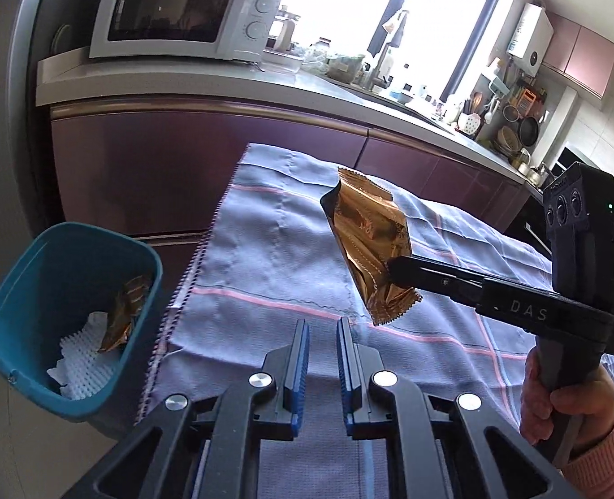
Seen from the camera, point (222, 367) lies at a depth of 5.8 inches.
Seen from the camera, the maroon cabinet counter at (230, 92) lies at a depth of 17.2 inches.
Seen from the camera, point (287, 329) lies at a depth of 7.2 inches.
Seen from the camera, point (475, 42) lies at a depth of 46.8 inches.
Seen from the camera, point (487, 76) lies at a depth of 48.0 inches.
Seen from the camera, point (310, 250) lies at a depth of 9.8 inches.
